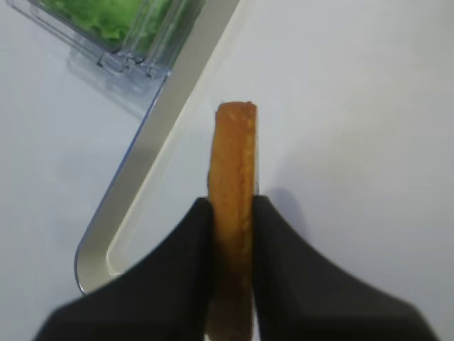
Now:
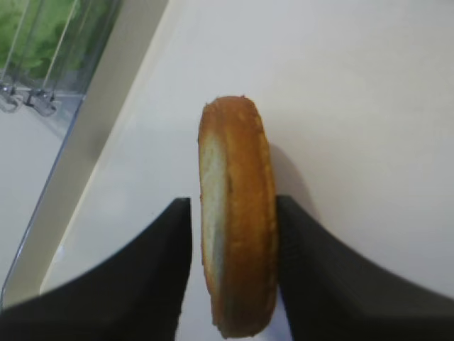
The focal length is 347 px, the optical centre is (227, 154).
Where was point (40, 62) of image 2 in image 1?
[146, 33]
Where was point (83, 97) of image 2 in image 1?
[168, 73]
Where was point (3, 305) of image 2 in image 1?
[74, 264]
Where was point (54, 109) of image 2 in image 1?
[150, 77]
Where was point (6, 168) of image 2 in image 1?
[67, 142]
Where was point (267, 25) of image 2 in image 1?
[338, 13]
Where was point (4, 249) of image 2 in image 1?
[63, 217]
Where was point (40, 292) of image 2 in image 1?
[105, 253]
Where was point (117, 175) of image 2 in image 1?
[191, 141]
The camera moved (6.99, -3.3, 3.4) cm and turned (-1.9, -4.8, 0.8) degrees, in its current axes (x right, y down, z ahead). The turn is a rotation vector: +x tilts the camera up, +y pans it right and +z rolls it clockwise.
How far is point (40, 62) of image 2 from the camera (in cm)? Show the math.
Same point in image 1: (146, 33)
Lens distortion: small
Corrected for the turn = (146, 33) rotated by (1.9, 4.8, -0.8) degrees = (174, 23)
Shift in x = 174 - 40 = 134 px
Pixels from centre = 174 - 227 = -53 px
Depth = (focal length · move right - pixels from centre · move ahead) / shift = (347 · 6.99 - (-53) · 3.4) / 134 = (2425.53 - (-180.2)) / 134 = 2605.73 / 134 = 19.4 cm
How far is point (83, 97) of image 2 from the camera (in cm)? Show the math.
Same point in image 1: (168, 73)
Lens distortion: small
Corrected for the turn = (168, 73) rotated by (1.9, 4.8, -0.8) degrees = (196, 62)
Shift in x = 196 - 83 = 113 px
Pixels from centre = 196 - 227 = -31 px
Depth = (focal length · move right - pixels from centre · move ahead) / shift = (347 · 6.99 - (-31) · 3.4) / 113 = (2425.53 - (-105.4)) / 113 = 2530.93 / 113 = 22.4 cm
